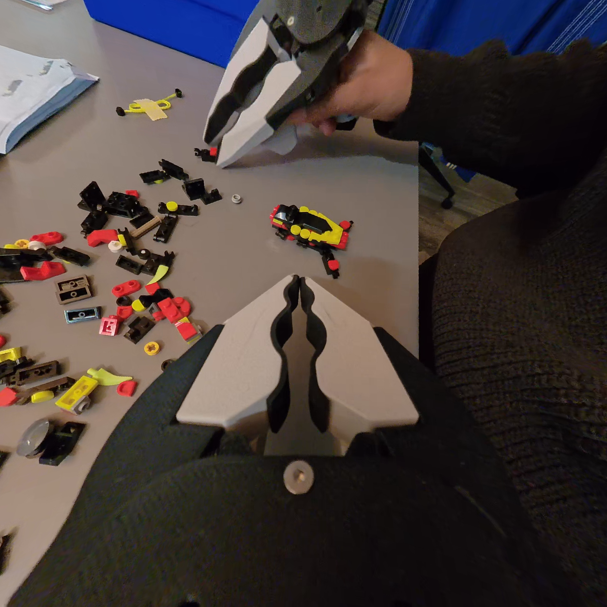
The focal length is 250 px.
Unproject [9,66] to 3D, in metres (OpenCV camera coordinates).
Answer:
(-0.267, -0.215, 0.231)

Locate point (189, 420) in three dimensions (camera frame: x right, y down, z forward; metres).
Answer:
(-0.029, 0.029, 0.064)

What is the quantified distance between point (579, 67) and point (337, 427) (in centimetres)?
35.1

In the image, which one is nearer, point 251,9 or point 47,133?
point 47,133

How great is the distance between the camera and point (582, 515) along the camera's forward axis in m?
0.113

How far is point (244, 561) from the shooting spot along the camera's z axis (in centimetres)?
4.0

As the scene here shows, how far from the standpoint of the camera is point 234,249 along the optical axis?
20.2cm

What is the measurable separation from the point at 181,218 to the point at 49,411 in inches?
5.79

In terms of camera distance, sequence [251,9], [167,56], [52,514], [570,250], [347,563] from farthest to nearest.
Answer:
1. [167,56]
2. [251,9]
3. [570,250]
4. [52,514]
5. [347,563]

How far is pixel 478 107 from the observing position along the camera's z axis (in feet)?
0.766

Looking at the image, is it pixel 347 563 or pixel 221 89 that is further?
pixel 221 89

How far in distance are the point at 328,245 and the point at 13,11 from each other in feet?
1.423

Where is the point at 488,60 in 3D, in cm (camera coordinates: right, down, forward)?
(15.9, -20.9, 21.9)

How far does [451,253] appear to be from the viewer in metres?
0.232

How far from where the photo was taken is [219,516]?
45 millimetres

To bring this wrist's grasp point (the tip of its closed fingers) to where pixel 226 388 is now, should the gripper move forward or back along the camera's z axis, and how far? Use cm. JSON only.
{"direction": "back", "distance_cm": 8.1}

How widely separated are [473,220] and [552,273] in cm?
11.2

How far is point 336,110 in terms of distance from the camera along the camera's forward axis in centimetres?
22.5

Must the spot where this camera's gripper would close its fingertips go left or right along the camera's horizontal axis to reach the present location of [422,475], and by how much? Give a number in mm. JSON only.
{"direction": "right", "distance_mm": 24}

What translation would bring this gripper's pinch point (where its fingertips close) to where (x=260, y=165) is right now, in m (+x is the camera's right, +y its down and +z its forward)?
(-0.043, -0.125, 0.103)

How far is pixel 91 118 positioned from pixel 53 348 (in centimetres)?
21.8

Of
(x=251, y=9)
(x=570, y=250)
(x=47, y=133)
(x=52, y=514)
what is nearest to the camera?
(x=52, y=514)

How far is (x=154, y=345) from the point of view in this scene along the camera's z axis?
0.153 meters

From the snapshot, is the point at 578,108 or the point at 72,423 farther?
the point at 578,108

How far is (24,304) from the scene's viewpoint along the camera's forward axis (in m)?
0.149

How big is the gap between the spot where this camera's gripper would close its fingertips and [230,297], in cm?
6.1

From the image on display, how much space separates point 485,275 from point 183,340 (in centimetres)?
22.1
